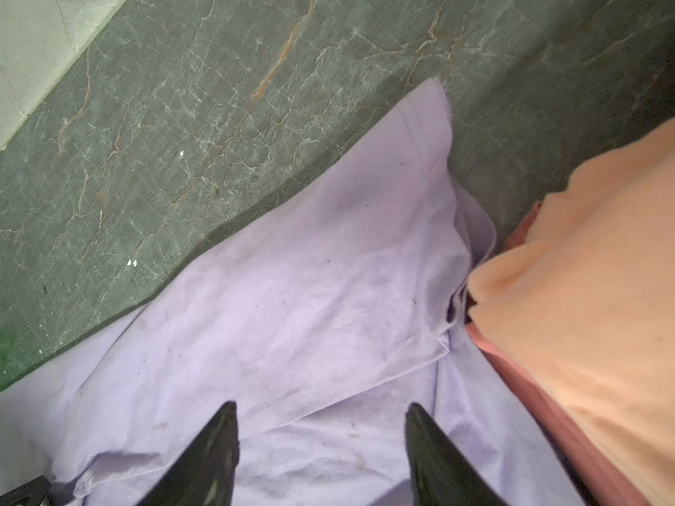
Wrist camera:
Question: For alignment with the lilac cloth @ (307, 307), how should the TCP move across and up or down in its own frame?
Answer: 0.009 m left and 0.038 m down

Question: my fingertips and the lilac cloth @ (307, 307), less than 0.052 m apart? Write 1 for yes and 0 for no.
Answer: 0

